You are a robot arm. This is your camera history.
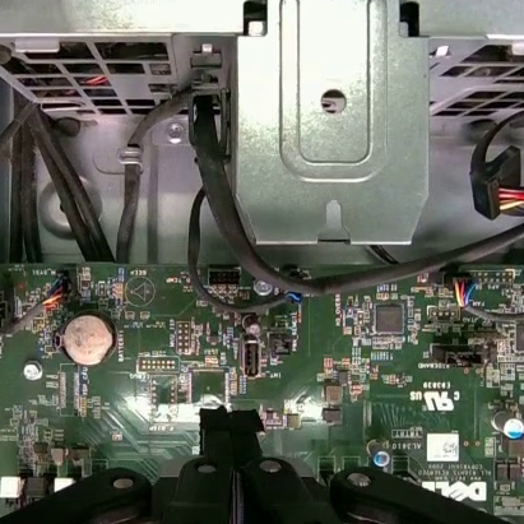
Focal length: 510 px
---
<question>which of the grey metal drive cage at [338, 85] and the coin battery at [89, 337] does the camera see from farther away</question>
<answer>the coin battery</answer>
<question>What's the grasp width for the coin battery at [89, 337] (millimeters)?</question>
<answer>20 mm</answer>
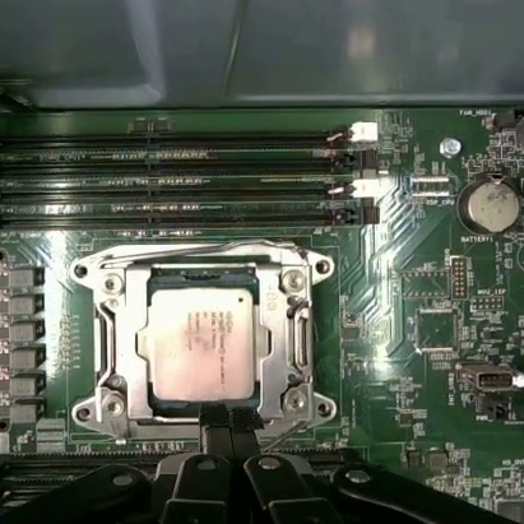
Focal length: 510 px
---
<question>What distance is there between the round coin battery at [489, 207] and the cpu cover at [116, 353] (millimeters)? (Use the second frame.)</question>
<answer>154 mm</answer>
